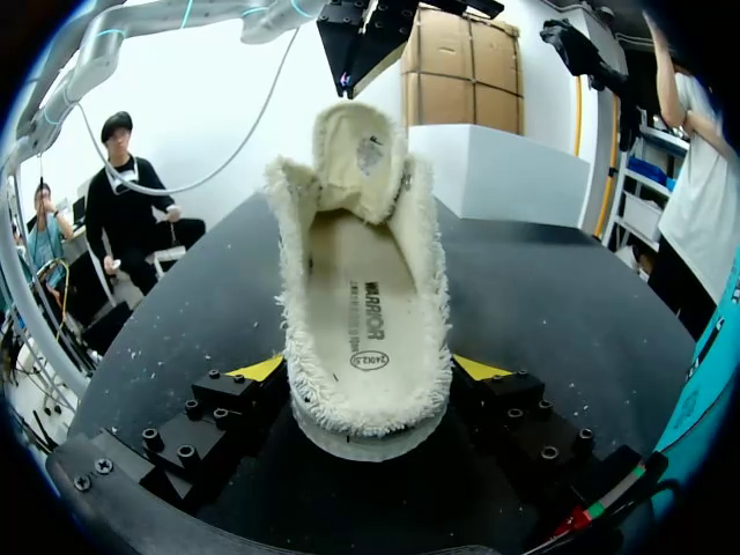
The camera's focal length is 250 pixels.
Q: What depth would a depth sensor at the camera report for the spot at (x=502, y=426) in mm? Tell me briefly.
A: I'd say 57mm.
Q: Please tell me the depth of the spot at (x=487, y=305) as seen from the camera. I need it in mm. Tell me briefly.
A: 174mm or so.
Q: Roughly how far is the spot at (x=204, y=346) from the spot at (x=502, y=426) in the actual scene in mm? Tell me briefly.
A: 171mm or so.
